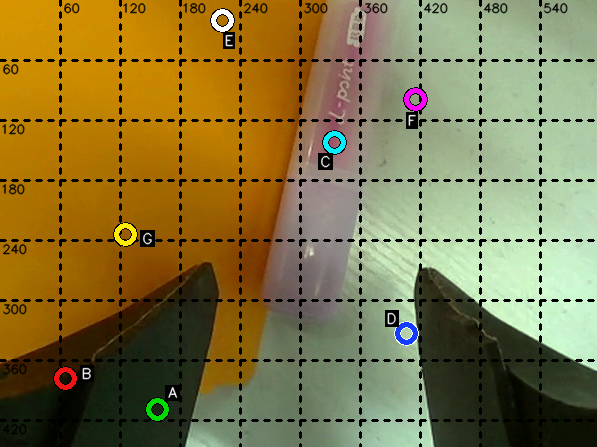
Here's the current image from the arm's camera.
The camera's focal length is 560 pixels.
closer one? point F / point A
point A
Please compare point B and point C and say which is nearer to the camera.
point B
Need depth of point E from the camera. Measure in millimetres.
roughly 183 millimetres
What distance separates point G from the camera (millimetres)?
roughly 173 millimetres
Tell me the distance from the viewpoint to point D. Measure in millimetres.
roughly 175 millimetres
